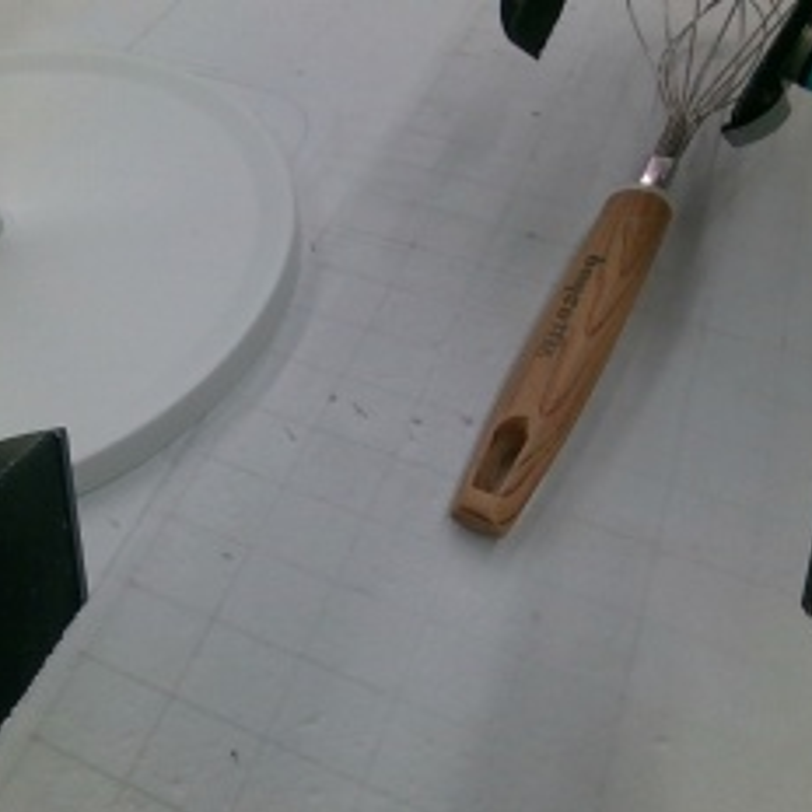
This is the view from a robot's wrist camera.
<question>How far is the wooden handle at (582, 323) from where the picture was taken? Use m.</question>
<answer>0.208 metres.</answer>
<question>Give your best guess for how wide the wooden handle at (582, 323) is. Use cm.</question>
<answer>Somewhere near 2.1 centimetres.</answer>
